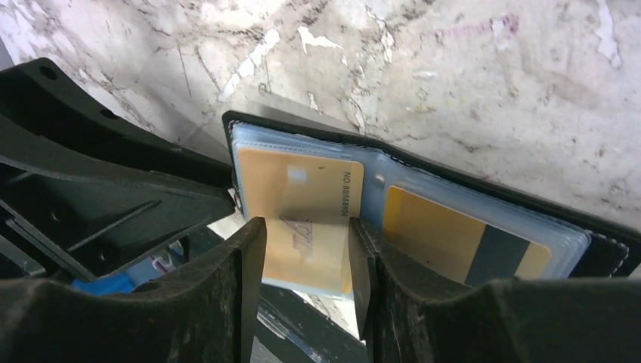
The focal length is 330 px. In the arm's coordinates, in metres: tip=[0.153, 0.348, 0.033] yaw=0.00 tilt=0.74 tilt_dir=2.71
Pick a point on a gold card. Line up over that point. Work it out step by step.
Gold card: at (301, 189)
Spot straight below the gripper: (313, 219)
Gap right in the picture ≈ -0.006 m
Gap up in the picture ≈ 0.015 m
Picture right, in the arm's axes = (cos(yaw), sin(yaw)) = (cos(0.00), sin(0.00)) = (1.000, 0.000)
Picture up, in the arm's axes = (-sin(yaw), cos(yaw)) = (0.000, 1.000)
Move = gap right × picture right + gap up × picture up = -0.006 × (1.000, 0.000) + 0.015 × (0.000, 1.000) = (-0.006, 0.015) m
Target = tip + move = (0.153, 0.348) + (-0.006, 0.015) = (0.147, 0.363) m
Distance to move = √((-0.006)² + 0.015²) = 0.016 m
Lined up before the move (within 0.02 m)? 0.016 < 0.02, so yes
